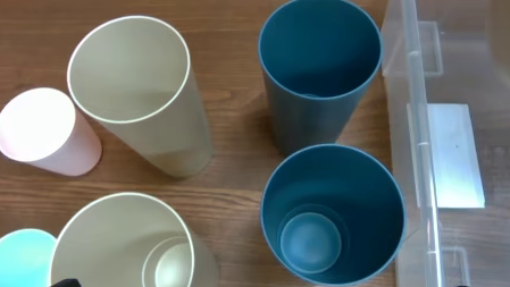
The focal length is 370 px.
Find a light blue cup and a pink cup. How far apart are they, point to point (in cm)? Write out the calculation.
Light blue cup: pixel (13, 270), depth ≈ 33.5 cm
Pink cup: pixel (46, 137), depth ≈ 36.3 cm
Offset in the image plane ≈ 12.5 cm
Depth offset = 36.3 - 33.5 = 2.8 cm
Distance = √(offset in the image plane² + depth offset²) = √(12.5² + 2.8²) = 12.8 cm
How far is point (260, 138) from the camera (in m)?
0.425
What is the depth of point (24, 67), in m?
0.466
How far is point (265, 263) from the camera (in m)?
0.382
